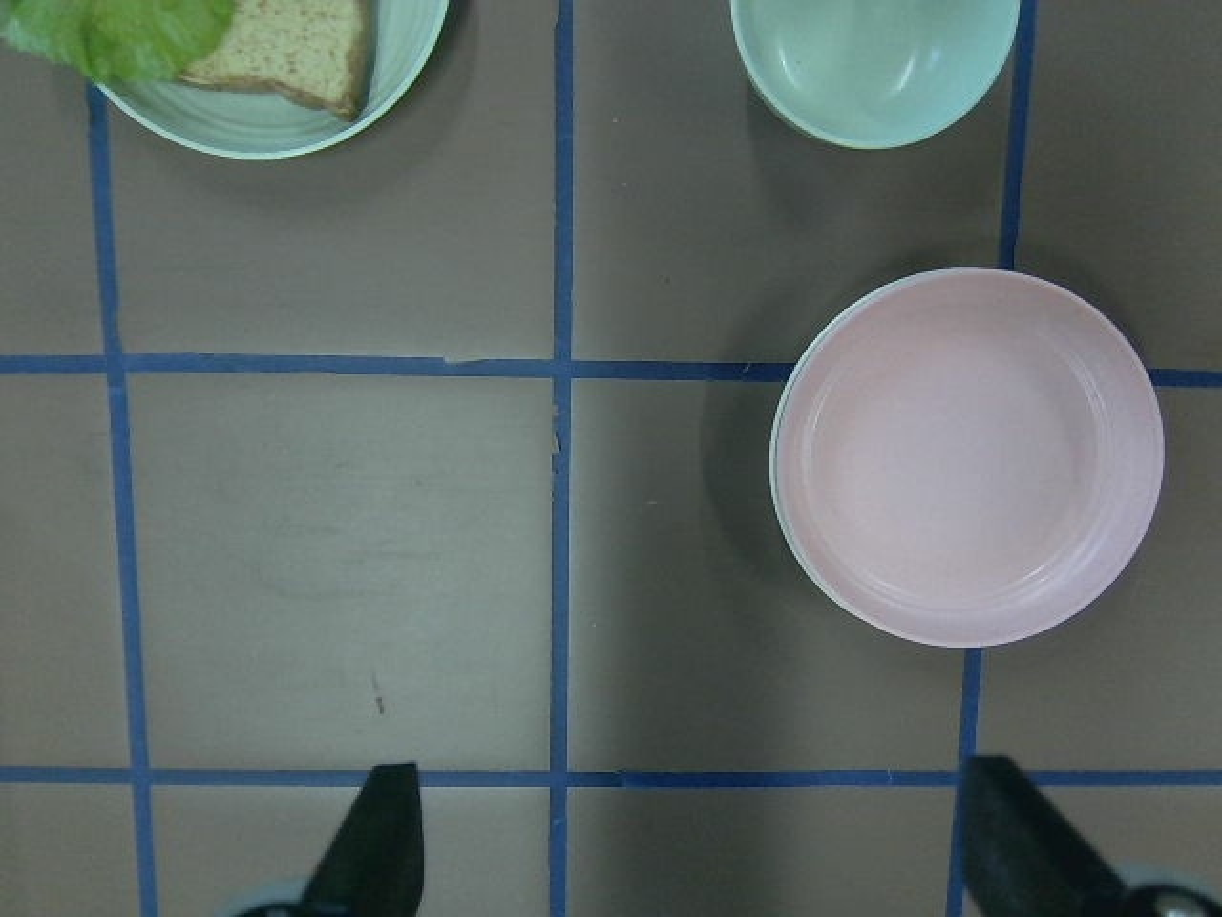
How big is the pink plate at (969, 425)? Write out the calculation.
Physical size ~ 20.5 cm
Edge pixels: (772, 457), (1161, 457)
Apparent size = 1161 - 772 = 389 px
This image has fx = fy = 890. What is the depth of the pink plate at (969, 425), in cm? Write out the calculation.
Depth = focal length * physical size / apparent size = 890 * 20.5 / 389 = 46.9 cm
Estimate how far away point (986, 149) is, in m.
0.474
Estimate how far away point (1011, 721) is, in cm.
52.0
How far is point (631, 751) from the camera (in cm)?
51.7
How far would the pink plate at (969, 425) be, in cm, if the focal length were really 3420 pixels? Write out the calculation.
Depth = focal length * physical size / apparent size = 3420 * 20.5 / 389 = 180.2 cm
